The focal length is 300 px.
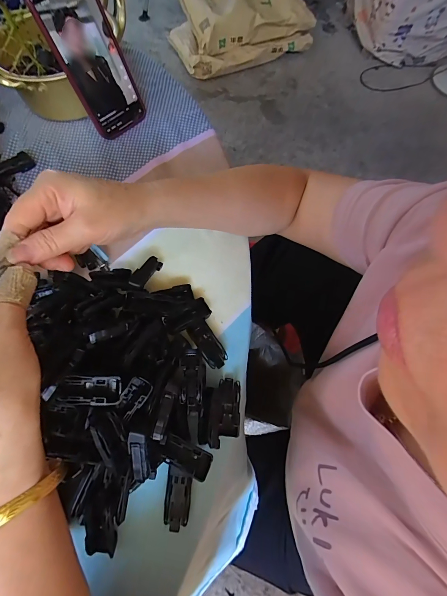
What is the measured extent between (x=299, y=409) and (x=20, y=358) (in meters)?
0.277

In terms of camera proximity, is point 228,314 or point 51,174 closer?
point 51,174

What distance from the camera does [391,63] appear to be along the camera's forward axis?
6.076 feet

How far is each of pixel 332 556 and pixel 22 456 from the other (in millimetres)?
188

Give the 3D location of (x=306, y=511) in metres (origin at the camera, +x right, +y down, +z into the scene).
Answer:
(0.061, 0.156, 0.234)

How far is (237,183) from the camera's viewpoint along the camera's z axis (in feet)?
0.963

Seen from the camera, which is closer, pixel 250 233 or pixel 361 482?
pixel 361 482

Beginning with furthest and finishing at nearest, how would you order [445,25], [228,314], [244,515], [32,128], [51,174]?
1. [445,25]
2. [32,128]
3. [244,515]
4. [228,314]
5. [51,174]

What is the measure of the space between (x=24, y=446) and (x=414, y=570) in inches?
8.04

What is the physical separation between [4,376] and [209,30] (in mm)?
2117

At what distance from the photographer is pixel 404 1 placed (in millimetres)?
1585

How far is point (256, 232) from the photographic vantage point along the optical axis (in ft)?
1.117

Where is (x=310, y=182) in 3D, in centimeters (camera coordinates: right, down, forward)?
(9.7, -13.2, 33.1)

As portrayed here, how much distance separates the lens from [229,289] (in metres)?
0.324

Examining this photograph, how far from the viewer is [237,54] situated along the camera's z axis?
1679 mm

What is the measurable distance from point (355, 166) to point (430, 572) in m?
1.738

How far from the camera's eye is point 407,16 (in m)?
1.623

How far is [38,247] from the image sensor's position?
0.627 ft

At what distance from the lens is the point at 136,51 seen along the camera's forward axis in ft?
1.510

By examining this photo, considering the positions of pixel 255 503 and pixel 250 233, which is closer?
pixel 250 233

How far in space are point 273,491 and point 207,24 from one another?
7.039 ft

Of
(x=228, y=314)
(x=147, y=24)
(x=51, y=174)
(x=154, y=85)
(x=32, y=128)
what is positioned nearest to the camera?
(x=51, y=174)

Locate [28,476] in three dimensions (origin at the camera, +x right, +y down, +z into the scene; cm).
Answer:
(-10.4, 9.5, 15.9)
